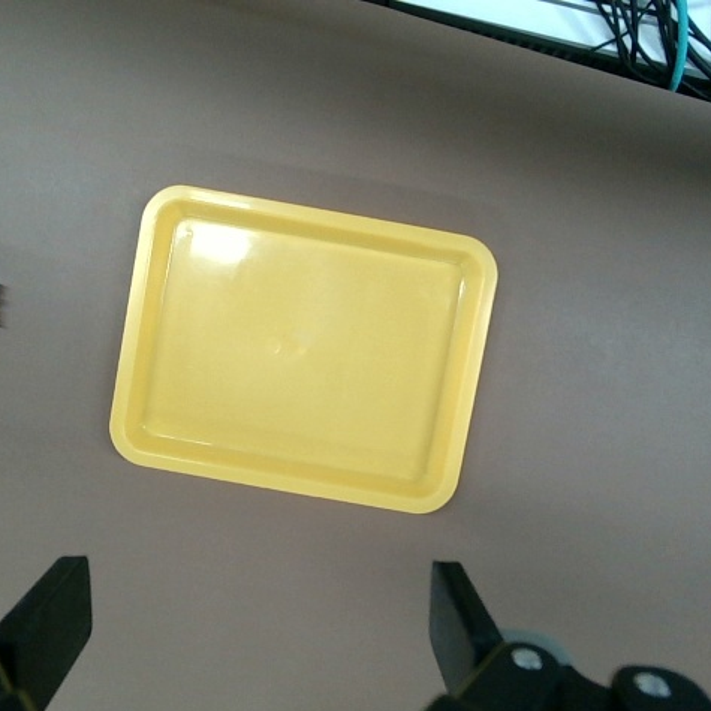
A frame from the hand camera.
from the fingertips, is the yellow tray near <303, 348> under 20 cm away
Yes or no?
No
